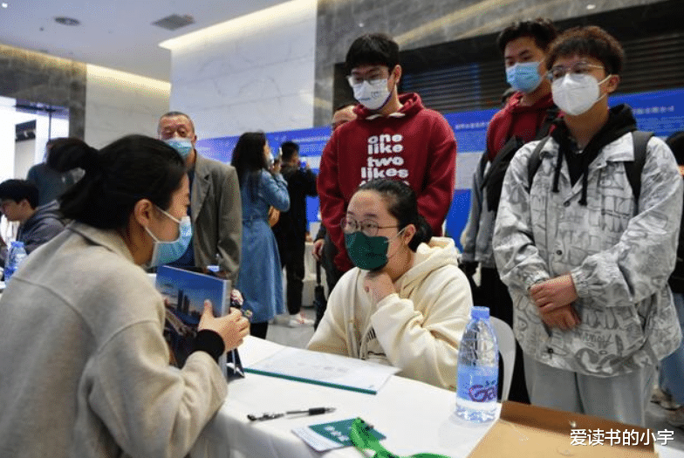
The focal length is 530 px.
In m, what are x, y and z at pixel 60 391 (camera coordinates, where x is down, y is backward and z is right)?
(0.28, -0.93, -0.49)

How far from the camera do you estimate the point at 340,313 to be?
171 cm

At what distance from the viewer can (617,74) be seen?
175 cm

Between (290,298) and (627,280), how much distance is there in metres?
3.61

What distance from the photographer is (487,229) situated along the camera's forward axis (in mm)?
2402

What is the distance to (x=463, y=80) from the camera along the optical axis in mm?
5574

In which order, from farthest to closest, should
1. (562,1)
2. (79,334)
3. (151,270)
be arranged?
(562,1) → (151,270) → (79,334)

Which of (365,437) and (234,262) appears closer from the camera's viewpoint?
(365,437)

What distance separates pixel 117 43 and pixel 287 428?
8.51m

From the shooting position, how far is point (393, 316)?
4.75 feet

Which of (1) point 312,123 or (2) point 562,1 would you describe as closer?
(2) point 562,1

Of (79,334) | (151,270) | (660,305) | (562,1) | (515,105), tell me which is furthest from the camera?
(562,1)

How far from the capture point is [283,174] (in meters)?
4.67

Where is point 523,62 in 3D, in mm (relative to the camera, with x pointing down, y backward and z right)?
(-693, -2213, 756)

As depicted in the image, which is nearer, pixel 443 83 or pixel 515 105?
pixel 515 105

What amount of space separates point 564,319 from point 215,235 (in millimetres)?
1800

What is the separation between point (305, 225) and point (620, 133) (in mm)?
3500

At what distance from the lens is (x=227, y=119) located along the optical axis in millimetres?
7215

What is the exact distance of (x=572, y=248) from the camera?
1613mm

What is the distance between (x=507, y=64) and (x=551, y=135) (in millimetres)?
661

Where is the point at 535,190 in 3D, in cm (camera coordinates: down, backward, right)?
(-12, -172, 63)

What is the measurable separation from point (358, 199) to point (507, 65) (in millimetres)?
1100

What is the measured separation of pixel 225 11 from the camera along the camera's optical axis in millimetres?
6801
